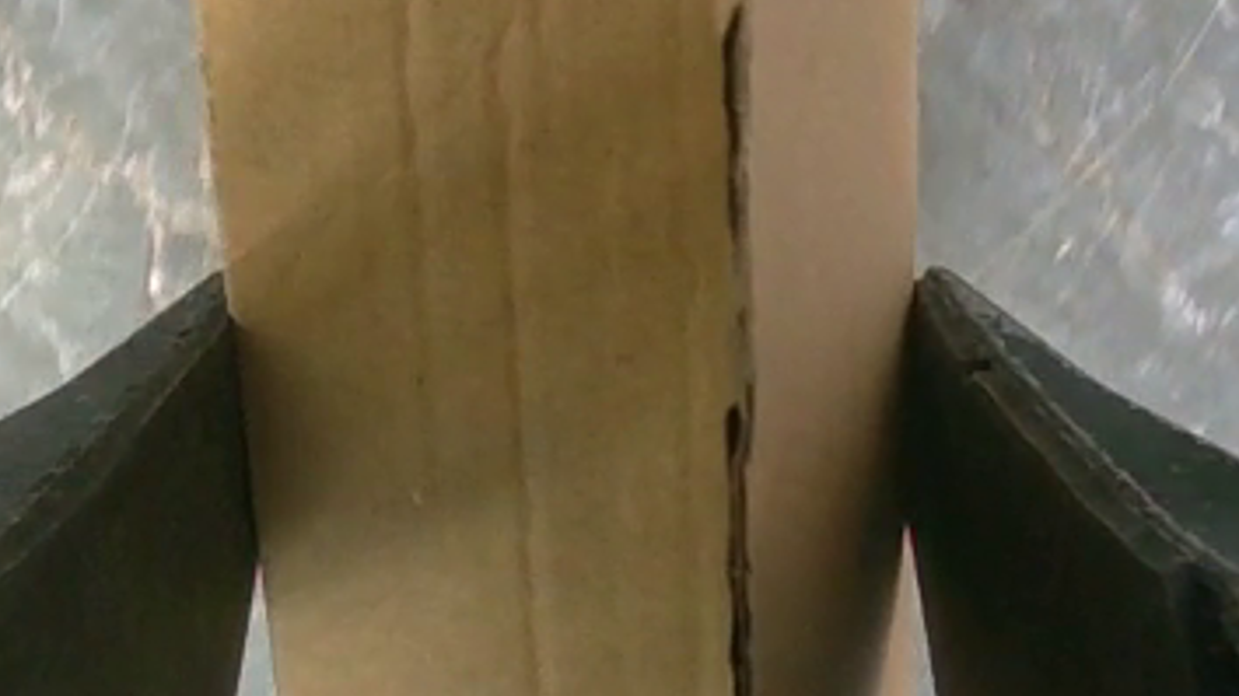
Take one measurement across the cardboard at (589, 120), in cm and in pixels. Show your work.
Actual size ≈ 6.0 cm
Opposite edges: (211, 122), (911, 119)
Size in the image = √((911 - 211)² + (122 - 119)²) = 700 px
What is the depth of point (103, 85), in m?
0.29
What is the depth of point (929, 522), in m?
0.13
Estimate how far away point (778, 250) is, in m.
0.12
